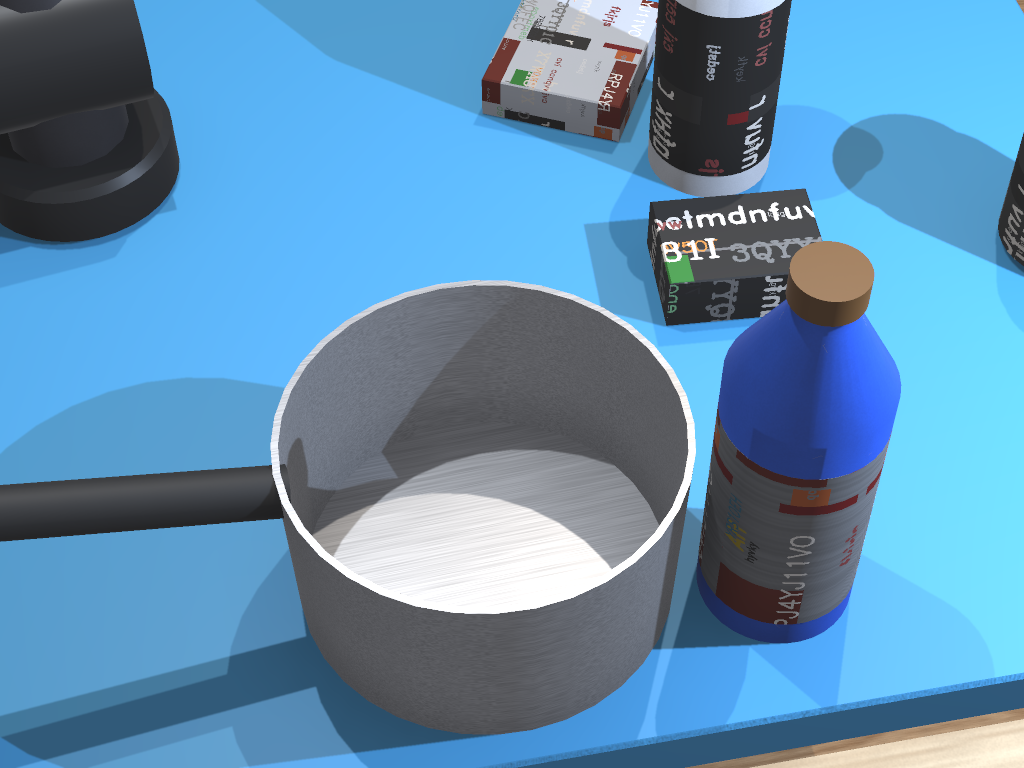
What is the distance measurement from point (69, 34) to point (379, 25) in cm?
23.3

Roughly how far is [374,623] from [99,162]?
1.109 feet

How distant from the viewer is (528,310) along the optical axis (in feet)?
2.553

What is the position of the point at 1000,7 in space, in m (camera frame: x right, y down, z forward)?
(0.284, -0.219, 1.041)

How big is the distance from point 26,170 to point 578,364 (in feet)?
1.028

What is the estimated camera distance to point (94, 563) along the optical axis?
79.2 cm

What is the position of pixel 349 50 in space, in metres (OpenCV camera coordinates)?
(-0.092, -0.190, 1.018)

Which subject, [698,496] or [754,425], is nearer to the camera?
[754,425]

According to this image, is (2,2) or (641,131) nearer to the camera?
(2,2)

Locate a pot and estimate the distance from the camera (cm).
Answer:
[453, 502], 80.8 cm

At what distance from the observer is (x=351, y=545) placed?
793mm

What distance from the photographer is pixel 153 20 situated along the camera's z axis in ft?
3.401

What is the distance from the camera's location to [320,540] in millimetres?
795

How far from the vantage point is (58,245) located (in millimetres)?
919

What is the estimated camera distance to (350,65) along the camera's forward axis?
1010mm

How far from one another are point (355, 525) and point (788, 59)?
396mm

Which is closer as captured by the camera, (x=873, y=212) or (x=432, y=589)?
(x=432, y=589)

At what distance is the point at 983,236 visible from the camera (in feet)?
3.020
